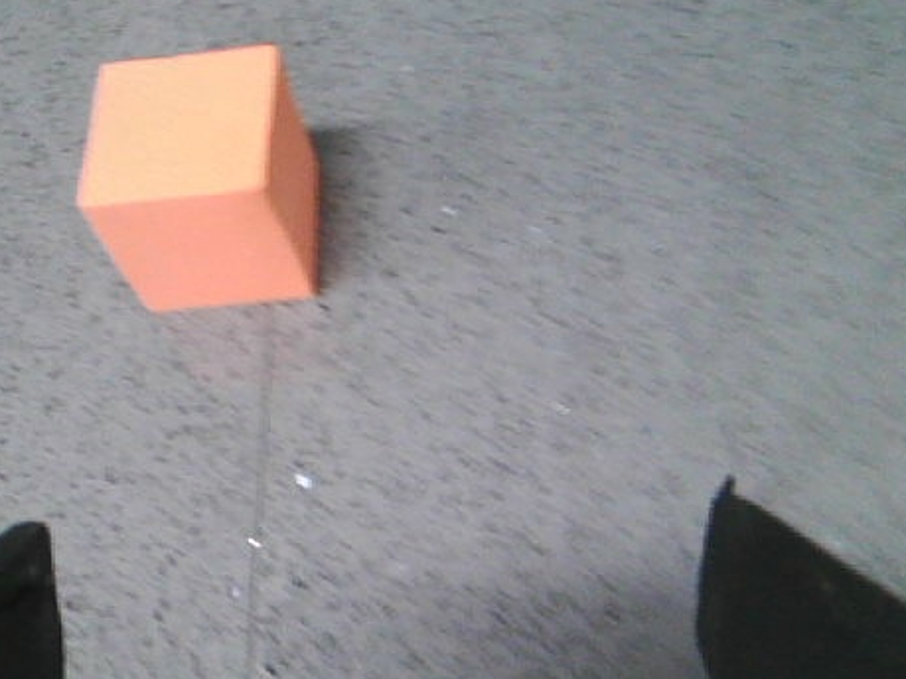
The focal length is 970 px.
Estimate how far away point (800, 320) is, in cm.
30.5
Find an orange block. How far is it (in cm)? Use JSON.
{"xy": [198, 188], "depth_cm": 29.0}
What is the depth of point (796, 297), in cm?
30.9
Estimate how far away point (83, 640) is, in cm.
28.8
